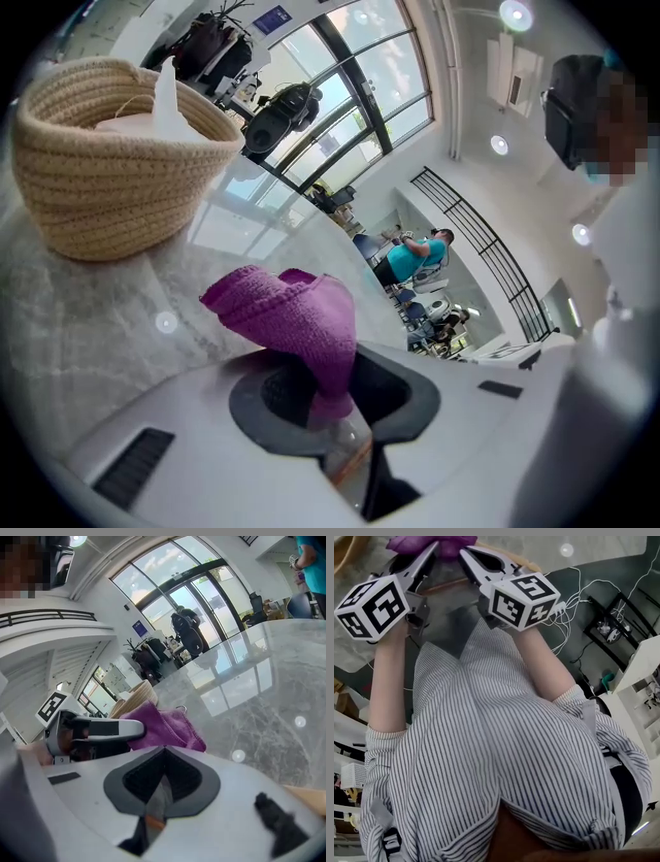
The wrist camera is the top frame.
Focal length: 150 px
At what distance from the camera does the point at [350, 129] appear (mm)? 2886 millimeters.
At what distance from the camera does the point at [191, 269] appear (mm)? 109 millimeters.
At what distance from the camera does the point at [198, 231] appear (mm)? 132 millimeters.
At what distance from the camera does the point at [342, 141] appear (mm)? 3087 millimeters.
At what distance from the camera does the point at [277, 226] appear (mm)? 282 millimeters.
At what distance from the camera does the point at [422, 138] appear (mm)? 3338 millimeters.
